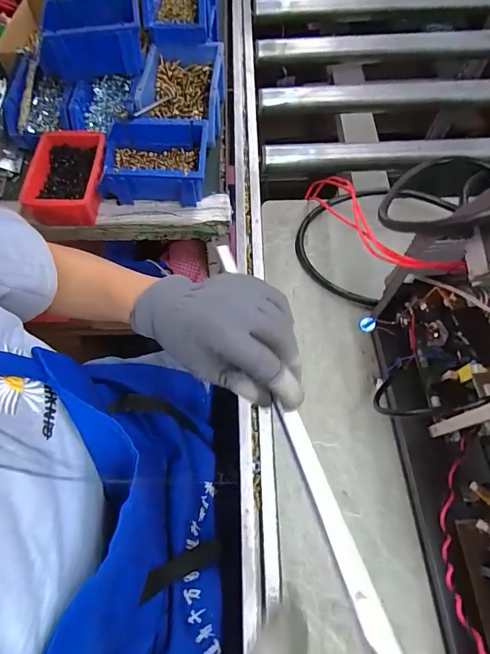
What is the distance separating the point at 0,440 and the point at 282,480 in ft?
1.09

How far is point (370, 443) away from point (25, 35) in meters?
0.93

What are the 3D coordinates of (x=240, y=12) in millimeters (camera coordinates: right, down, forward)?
(-11, -632, 783)

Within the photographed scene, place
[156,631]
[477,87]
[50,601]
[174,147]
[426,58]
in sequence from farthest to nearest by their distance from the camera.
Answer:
1. [426,58]
2. [477,87]
3. [174,147]
4. [156,631]
5. [50,601]

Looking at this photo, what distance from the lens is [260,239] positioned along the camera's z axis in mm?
614

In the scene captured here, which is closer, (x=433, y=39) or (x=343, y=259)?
(x=343, y=259)

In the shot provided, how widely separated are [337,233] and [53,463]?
0.48 metres

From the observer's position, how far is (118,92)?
0.64 m

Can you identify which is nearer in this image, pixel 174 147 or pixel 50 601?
pixel 50 601

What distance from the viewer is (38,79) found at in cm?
62.7

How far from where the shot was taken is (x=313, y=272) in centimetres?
57.1

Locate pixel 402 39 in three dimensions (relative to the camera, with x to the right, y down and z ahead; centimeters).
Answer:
(31.8, -58.6, 81.9)

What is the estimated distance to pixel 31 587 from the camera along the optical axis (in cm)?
21.6

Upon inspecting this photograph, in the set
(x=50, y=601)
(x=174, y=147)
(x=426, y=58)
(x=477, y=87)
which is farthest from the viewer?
(x=426, y=58)

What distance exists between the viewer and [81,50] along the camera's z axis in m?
0.56

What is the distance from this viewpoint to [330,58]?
82.2 cm

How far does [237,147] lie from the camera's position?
673 millimetres

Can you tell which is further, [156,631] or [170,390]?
[170,390]

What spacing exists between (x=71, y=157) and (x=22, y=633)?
1.952 feet

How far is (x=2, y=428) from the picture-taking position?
8.74 inches

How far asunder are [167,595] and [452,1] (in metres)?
1.24

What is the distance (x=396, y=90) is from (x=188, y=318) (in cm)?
72.1

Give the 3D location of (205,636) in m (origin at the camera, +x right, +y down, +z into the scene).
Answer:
(-0.048, 0.363, 0.470)
